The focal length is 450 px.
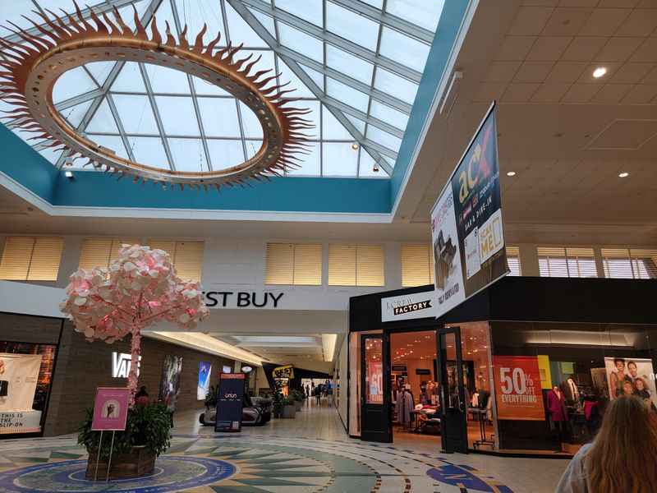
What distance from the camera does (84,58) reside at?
505 cm

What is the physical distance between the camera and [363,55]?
360 inches

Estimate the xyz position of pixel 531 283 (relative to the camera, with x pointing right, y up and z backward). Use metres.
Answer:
(4.32, -0.79, -9.64)

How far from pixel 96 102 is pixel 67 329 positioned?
20.6 feet

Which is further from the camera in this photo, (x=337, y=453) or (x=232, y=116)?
(x=232, y=116)

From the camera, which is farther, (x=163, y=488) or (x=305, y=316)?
(x=305, y=316)

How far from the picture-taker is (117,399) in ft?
19.8

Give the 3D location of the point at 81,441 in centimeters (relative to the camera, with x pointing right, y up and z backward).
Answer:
(-340, -269, -626)

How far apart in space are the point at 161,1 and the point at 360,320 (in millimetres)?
8870

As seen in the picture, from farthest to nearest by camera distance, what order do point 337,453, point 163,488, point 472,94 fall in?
point 337,453
point 472,94
point 163,488

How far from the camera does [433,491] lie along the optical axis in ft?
19.6

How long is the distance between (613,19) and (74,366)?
14.2 metres

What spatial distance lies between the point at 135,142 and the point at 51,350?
6.23m

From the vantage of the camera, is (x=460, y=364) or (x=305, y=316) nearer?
(x=460, y=364)

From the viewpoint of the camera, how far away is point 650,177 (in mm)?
9758

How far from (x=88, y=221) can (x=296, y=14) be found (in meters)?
8.78

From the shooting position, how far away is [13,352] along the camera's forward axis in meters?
11.6

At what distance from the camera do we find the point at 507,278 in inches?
379

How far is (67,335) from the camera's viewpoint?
12633 millimetres

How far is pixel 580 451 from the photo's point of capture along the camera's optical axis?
5.55ft

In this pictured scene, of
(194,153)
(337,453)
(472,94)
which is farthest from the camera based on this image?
(194,153)

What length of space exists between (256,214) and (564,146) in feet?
26.7

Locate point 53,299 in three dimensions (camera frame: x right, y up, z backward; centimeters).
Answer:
(-751, -145, -1241)
